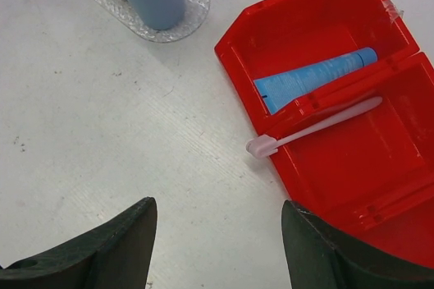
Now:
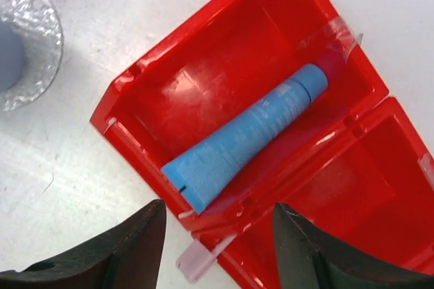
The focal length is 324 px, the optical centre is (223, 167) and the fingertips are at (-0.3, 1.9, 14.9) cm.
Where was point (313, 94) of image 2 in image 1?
[366, 62]
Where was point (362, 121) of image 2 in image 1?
[398, 62]
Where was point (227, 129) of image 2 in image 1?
[303, 68]
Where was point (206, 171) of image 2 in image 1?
[283, 89]
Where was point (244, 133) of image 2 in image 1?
[314, 71]
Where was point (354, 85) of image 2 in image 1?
[395, 44]
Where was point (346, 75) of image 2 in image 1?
[390, 39]
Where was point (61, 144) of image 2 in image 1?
[185, 70]
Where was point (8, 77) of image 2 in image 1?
[171, 18]
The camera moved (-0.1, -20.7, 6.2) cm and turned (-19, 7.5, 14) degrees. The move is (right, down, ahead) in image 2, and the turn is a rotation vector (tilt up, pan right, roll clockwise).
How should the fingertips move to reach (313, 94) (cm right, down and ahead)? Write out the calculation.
In image 1: (366, 62)
Lens distortion: small
Corrected for the turn = (366, 62) rotated by (19, -7.5, -14) degrees = (293, -101)
Parallax in y = -101 - 94 = -195 px
Pixels from centre = -101 - 167 = -268 px
Depth = (focal length · move down - pixels from centre · move ahead) / parallax = (324 · (-20.7) - (-268) · 6.2) / (-195) = (-6706.8 - (-1661.6)) / (-195) = -5045.2 / (-195) = 25.9 cm
Right of the camera = (x - centre x) · depth / focal length = (313 - 223) · 25.9 / 324 = 7.2 cm
Down from the camera = (y - centre y) · depth / focal length = (94 - 167) · 25.9 / 324 = -5.8 cm
From the fingertips = (right, down, depth) - fingertips = (7.2, -5.8, 25.9) - (-0.3, 1.9, 14.9) = (7.5, -7.7, 11.0) cm
Is that point where the fingertips would close? no
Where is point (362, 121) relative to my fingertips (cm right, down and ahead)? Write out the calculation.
In image 1: (398, 62)
Lens distortion: small
Corrected for the turn = (398, 62) rotated by (19, -7.5, -14) degrees = (328, -108)
Parallax in y = -108 - 121 = -229 px
Pixels from centre = -108 - 167 = -275 px
Depth = (focal length · move down - pixels from centre · move ahead) / parallax = (324 · (-20.7) - (-275) · 6.2) / (-229) = (-6706.8 - (-1705)) / (-229) = -5001.8 / (-229) = 21.8 cm
Right of the camera = (x - centre x) · depth / focal length = (362 - 223) · 21.8 / 324 = 9.4 cm
Down from the camera = (y - centre y) · depth / focal length = (121 - 167) · 21.8 / 324 = -3.1 cm
From the fingertips = (right, down, depth) - fingertips = (9.4, -3.1, 21.8) - (-0.3, 1.9, 14.9) = (9.7, -5.0, 6.9) cm
Is that point where the fingertips would close? no
